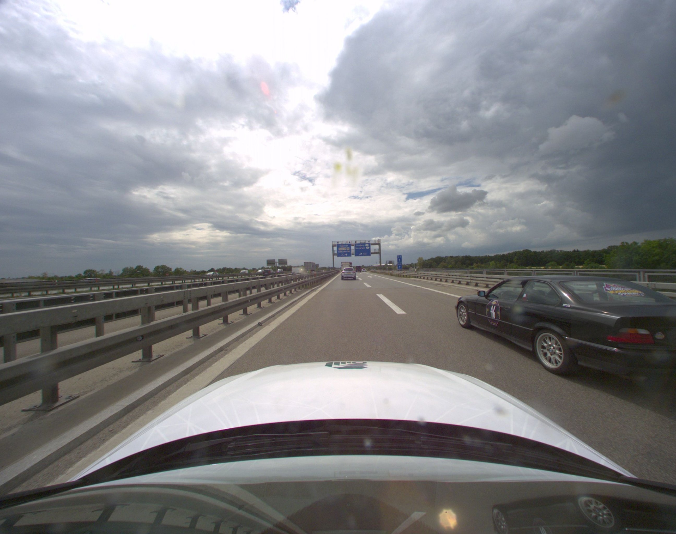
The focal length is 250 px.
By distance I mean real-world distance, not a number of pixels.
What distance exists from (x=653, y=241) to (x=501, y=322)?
12065cm

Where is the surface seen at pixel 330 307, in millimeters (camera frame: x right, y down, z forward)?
(-465, 1580, 9760)

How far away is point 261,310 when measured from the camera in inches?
345

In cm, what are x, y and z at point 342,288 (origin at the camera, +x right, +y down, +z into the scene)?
(-2, 166, 1837)

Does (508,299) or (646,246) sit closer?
(508,299)

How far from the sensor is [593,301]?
3.96m

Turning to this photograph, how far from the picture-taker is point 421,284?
69.0 feet

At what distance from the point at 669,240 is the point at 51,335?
4955 inches

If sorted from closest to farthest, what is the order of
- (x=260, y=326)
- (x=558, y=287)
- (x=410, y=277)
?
(x=558, y=287) → (x=260, y=326) → (x=410, y=277)

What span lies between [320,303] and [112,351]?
7.98 meters

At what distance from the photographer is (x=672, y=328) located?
7.59ft

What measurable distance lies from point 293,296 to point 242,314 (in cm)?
506

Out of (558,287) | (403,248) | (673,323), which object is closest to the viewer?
(673,323)

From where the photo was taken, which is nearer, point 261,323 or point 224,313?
point 224,313

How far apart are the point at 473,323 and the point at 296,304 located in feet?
22.4

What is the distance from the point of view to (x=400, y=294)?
13.9 meters

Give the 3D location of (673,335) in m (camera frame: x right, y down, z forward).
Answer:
(3.01, 0.62, 2.30)

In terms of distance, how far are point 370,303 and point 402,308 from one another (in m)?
1.67

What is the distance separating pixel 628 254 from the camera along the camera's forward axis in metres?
78.6

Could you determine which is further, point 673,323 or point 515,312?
point 515,312

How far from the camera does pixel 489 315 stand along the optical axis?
5.00m

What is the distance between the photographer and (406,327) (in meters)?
6.27

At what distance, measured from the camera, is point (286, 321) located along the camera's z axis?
729 cm
